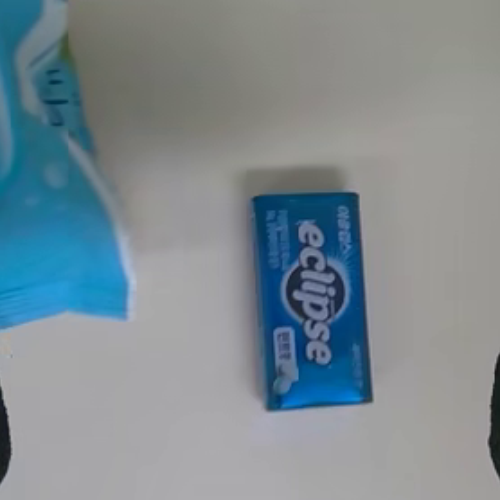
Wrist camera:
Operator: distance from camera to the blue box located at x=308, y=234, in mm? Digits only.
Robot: 246
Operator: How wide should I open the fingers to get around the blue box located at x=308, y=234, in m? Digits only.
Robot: 0.037
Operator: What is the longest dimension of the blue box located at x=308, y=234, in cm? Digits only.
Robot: 7.4
